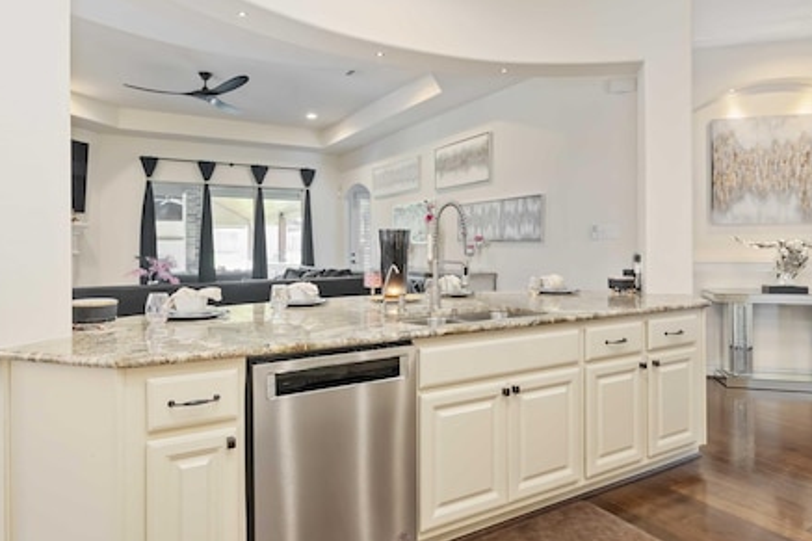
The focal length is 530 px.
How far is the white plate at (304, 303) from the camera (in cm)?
269.3
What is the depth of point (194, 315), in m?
2.271
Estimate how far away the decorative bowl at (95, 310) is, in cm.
209.8
